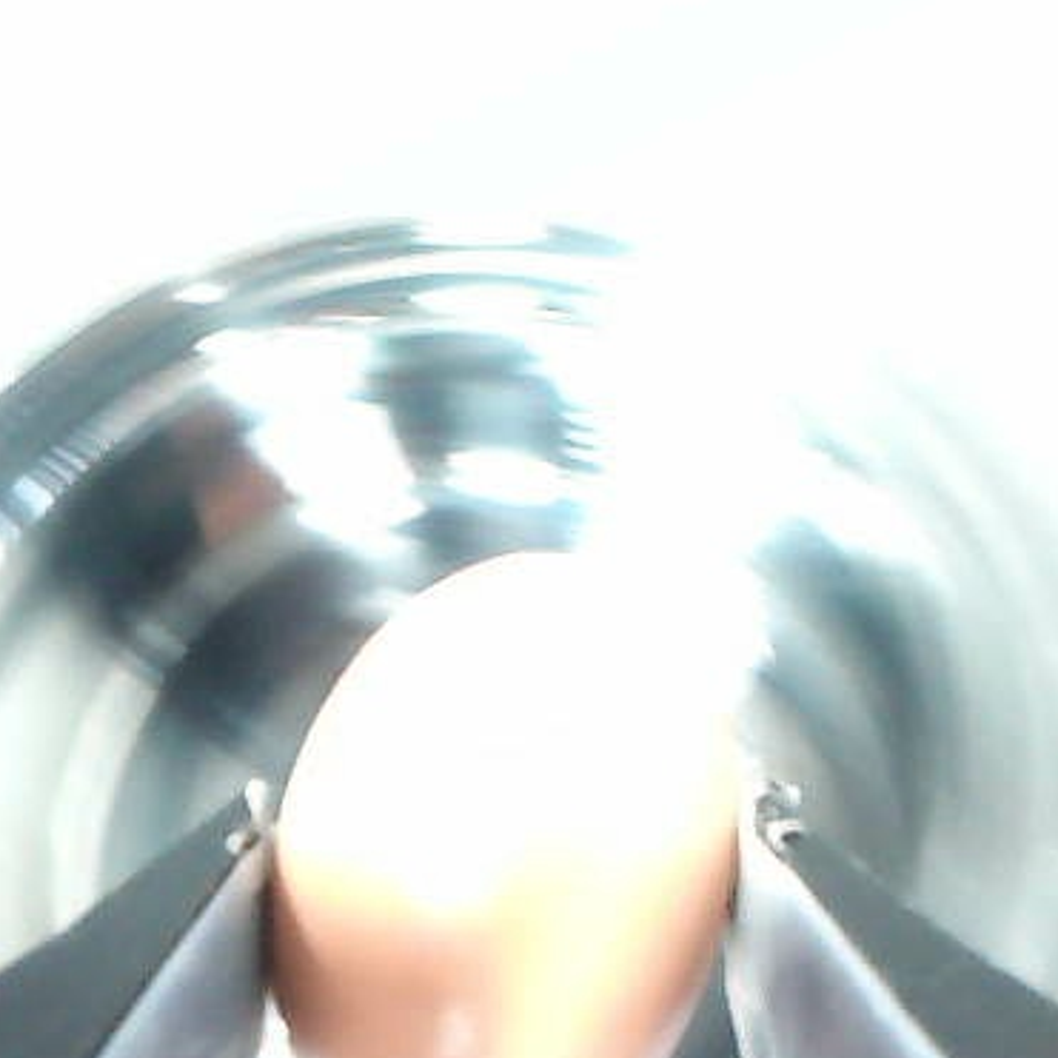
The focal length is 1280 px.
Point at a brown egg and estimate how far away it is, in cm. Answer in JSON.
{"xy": [500, 891], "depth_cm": 10.4}
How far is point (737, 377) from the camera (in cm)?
26.6
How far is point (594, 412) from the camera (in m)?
0.283
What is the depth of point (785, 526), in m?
0.278
